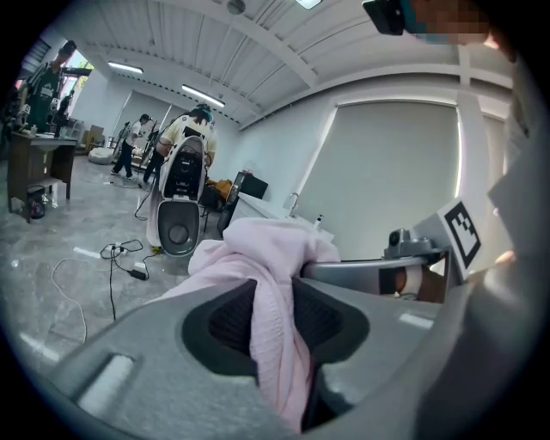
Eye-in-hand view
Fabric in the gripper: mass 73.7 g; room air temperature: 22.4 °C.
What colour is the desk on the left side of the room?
The desk is brown.
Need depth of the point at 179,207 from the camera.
2.8 ft
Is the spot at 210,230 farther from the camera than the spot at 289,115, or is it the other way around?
The spot at 289,115
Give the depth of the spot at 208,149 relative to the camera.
3.0 ft
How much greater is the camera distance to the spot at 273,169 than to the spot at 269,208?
2.8 ft
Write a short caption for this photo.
A gripper's view of soft fabric in a busy workshop.
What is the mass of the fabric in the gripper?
The fabric has a mass of 73.7 g.
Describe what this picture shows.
A grey gripper holds a piece of pale pink fabric in a bright room with a shiny floor, where several people stand among equipment, cables and a wooden desk.
